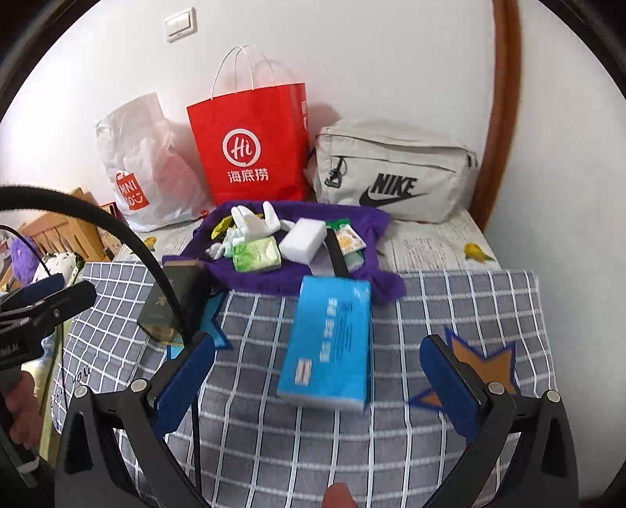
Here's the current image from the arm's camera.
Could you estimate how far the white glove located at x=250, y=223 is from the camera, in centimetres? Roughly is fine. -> Somewhere near 40 cm.
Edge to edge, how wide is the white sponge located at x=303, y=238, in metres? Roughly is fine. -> Around 0.06 m, I'd say.
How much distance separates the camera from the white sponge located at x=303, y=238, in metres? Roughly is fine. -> Close to 0.39 m.
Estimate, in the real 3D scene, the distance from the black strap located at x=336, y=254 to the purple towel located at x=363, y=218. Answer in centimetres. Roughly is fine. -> I get 11 cm.
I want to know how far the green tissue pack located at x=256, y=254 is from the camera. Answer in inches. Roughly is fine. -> Approximately 15 in.
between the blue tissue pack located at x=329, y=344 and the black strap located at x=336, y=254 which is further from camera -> It would be the black strap.
